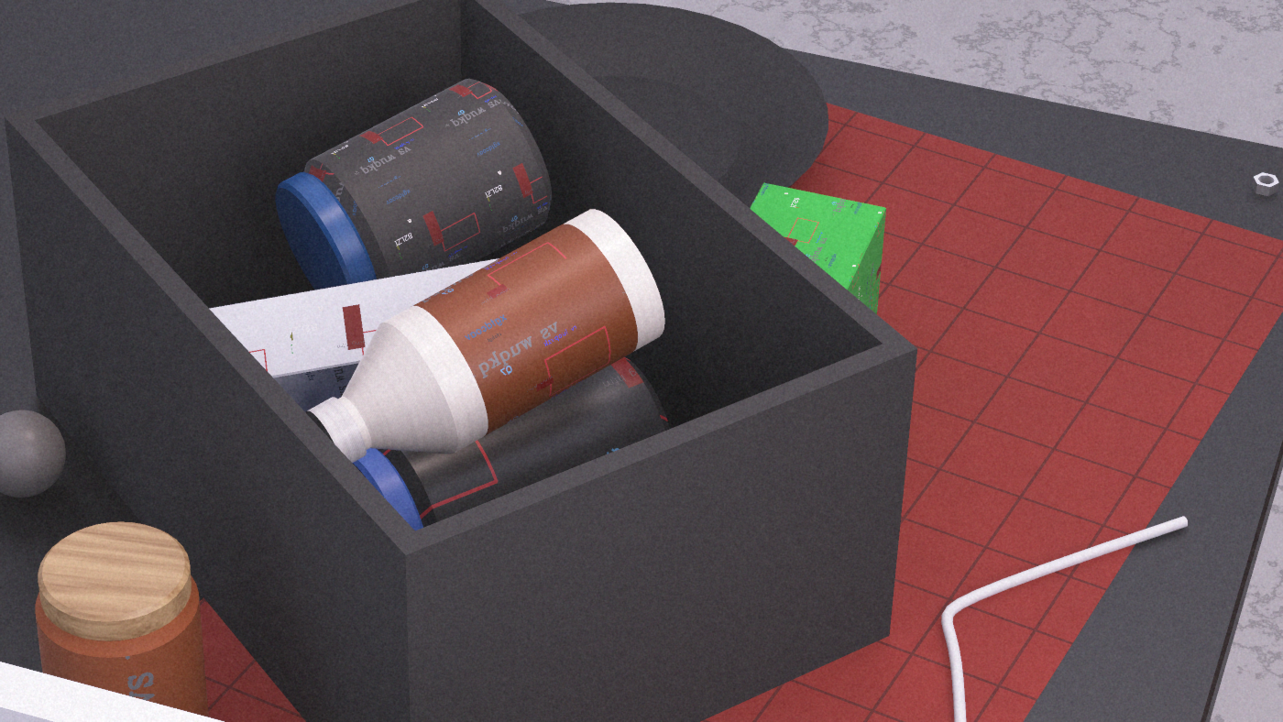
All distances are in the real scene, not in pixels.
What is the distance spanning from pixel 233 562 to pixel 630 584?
0.20m

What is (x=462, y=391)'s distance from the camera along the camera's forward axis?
1.38m

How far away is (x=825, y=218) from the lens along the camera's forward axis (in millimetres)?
1624

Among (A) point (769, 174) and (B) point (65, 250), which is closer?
(B) point (65, 250)

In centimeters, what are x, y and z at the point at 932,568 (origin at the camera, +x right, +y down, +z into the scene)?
(14.1, 10.1, 152.0)

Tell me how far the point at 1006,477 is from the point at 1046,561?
65 millimetres

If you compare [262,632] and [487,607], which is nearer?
[487,607]

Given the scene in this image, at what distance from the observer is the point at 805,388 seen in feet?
4.44

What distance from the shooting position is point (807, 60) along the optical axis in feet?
6.19

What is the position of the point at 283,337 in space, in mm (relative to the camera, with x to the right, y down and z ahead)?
(-169, -11, 1479)

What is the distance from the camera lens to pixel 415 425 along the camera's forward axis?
1385mm

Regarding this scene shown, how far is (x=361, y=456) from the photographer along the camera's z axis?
1.39m

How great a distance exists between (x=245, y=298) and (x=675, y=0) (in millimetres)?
1954

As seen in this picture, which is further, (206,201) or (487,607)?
(206,201)

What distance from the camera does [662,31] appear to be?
73.90 inches

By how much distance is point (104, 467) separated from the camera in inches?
61.17

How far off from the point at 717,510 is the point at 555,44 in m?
0.58

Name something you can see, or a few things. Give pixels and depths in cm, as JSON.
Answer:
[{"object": "bottle", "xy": [498, 343], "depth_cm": 138.8}, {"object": "nut", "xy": [1265, 184], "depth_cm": 178.2}]
